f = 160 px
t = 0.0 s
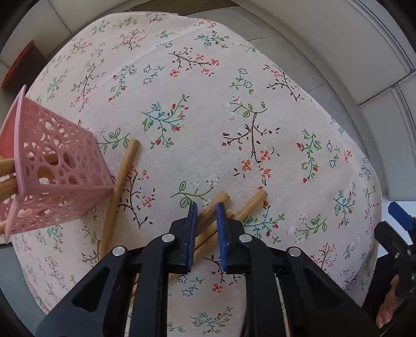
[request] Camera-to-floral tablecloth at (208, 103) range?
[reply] 151 mm.
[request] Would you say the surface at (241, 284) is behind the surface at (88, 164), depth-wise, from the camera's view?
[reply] Yes.
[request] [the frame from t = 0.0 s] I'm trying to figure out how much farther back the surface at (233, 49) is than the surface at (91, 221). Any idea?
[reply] 29 mm.
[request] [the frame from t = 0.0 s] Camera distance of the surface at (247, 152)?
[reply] 148 mm.
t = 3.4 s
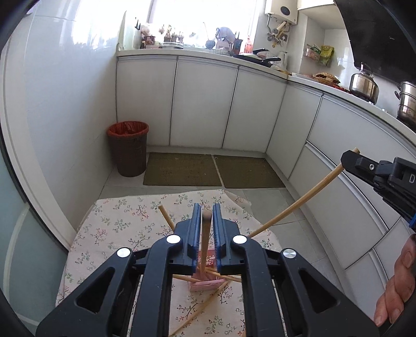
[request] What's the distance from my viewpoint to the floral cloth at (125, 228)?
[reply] 390 mm.
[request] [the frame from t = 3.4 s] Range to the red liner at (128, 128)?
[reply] 947 mm.
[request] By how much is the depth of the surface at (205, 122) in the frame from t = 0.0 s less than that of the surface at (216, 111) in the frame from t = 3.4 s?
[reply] 920 mm.
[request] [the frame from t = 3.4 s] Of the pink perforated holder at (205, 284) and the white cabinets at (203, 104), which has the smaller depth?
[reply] The pink perforated holder.
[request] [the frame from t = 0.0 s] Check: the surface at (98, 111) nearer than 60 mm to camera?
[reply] No.
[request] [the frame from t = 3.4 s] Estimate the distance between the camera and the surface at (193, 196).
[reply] 526 mm.
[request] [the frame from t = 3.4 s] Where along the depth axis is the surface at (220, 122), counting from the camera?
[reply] 1126 mm.
